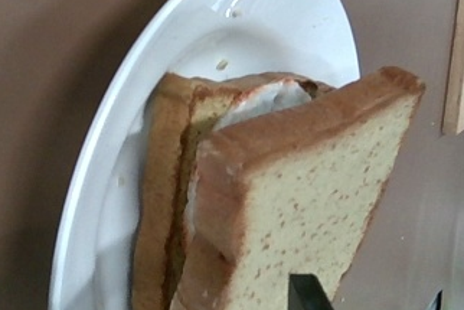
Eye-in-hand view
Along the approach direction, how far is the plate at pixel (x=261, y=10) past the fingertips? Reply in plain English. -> It's 8.0 cm.
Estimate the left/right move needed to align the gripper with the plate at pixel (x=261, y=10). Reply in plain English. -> That's 4.8 cm right.
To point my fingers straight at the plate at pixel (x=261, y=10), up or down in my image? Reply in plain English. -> The gripper should go up.
